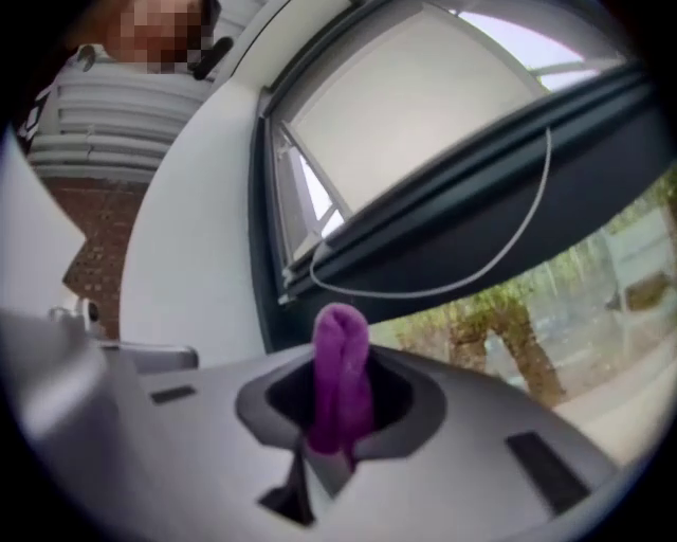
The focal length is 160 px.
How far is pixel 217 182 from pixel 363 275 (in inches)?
17.41

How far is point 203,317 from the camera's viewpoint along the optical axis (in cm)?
21.8

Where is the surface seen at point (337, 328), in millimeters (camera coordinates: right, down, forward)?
(-2, 35, 89)

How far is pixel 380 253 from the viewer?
15.4cm

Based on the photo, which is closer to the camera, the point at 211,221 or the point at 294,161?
the point at 211,221

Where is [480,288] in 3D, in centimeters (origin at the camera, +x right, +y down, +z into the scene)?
(11.2, 1.6, 10.4)

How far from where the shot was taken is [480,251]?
0.338 feet

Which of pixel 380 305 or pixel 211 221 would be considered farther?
pixel 211 221

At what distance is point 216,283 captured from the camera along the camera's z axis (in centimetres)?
25.7

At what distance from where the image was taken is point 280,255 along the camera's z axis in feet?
0.955

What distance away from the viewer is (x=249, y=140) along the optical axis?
46.3 cm

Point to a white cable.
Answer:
(505, 253)

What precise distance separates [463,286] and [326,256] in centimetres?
14.9

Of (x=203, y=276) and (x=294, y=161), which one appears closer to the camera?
(x=203, y=276)

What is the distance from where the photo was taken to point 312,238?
415mm

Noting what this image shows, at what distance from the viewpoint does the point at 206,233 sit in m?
0.272

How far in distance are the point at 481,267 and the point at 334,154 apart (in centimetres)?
57.8

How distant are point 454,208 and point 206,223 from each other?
417mm
